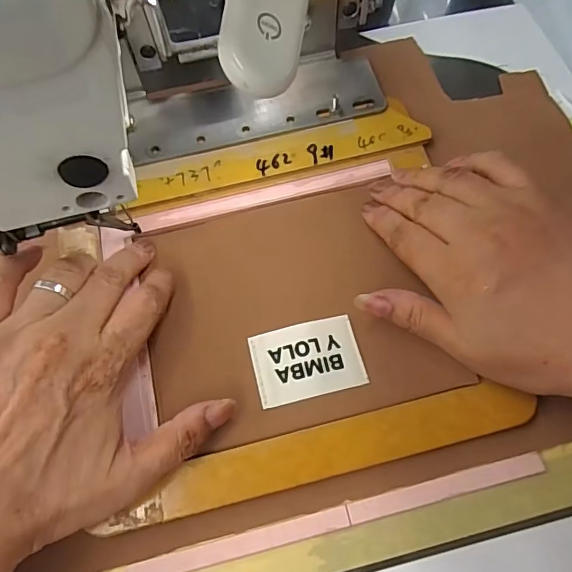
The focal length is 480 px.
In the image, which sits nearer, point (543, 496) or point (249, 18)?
point (249, 18)

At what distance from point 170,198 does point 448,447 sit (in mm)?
214

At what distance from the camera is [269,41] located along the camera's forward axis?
164 millimetres

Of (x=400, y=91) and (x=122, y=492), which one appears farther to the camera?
(x=400, y=91)

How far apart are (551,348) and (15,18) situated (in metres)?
0.231

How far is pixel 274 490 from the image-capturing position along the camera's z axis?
24.0 centimetres

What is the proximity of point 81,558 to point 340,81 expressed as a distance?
314mm

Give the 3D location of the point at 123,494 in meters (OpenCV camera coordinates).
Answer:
(-0.075, 0.096, 0.221)

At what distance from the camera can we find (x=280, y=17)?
0.549 ft

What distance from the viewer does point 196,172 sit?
12.04 inches

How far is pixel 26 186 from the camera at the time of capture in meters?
0.195

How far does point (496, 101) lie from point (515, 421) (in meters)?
0.218

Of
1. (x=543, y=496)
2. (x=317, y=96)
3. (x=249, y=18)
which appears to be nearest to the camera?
(x=249, y=18)

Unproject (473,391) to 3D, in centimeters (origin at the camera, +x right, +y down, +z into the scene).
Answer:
(9.8, 5.5, 25.1)

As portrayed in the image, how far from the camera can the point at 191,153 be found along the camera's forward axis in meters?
0.309

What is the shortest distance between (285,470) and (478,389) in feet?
0.357

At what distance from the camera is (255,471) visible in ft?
0.796

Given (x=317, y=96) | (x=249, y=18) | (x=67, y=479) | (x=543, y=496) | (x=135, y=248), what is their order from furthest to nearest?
(x=317, y=96) → (x=135, y=248) → (x=543, y=496) → (x=67, y=479) → (x=249, y=18)

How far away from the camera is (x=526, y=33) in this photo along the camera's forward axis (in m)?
0.358

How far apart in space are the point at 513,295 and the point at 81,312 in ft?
0.663

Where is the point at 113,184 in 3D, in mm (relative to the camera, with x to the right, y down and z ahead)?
(-74, -43, 205)

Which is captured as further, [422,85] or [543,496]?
[422,85]

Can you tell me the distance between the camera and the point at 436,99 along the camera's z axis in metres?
0.333
